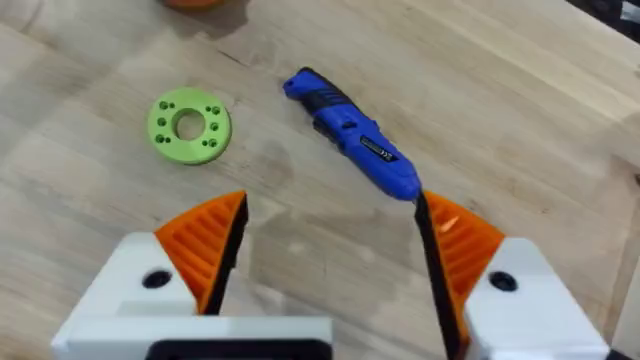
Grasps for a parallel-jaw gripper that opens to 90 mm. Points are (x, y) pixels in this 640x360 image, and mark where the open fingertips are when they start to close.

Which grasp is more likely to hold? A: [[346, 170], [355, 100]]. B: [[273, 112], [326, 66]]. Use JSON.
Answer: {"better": "A", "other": "off_balance"}

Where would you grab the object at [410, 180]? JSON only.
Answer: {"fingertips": [[333, 158], [372, 114]]}

